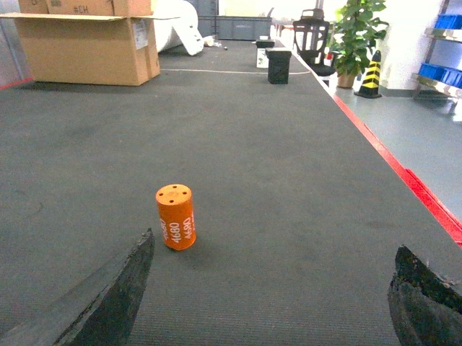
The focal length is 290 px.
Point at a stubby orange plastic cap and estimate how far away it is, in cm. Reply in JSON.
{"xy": [176, 215], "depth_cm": 35.9}
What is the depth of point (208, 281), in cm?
35.1
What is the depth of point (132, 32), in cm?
106.5
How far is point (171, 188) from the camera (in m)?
0.378
